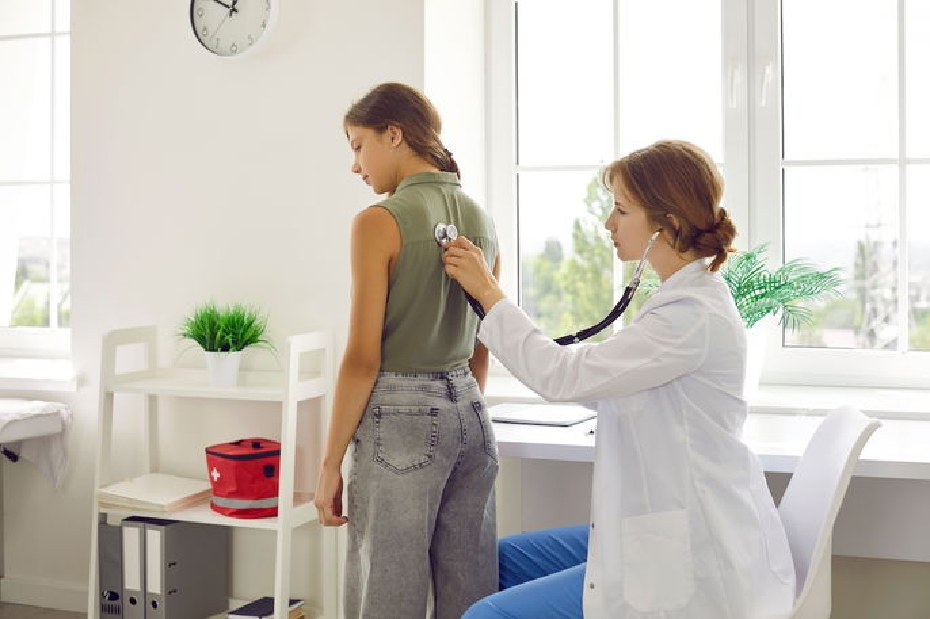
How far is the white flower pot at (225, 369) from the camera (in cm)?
260.9
